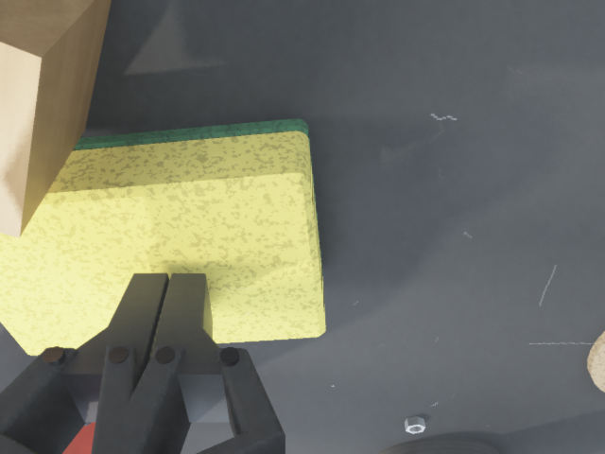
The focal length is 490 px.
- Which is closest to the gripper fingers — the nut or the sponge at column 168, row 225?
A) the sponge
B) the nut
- A
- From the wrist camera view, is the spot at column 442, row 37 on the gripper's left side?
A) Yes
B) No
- B
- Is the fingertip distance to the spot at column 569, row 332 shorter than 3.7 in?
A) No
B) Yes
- A
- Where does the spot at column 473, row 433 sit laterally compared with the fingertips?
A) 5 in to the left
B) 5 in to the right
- B
